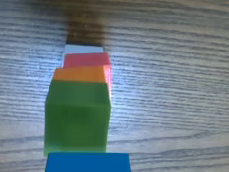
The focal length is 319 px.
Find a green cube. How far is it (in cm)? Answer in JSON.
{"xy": [77, 118], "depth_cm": 13.2}
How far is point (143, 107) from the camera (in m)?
0.238
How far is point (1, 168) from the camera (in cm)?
26.0
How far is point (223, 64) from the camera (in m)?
0.225
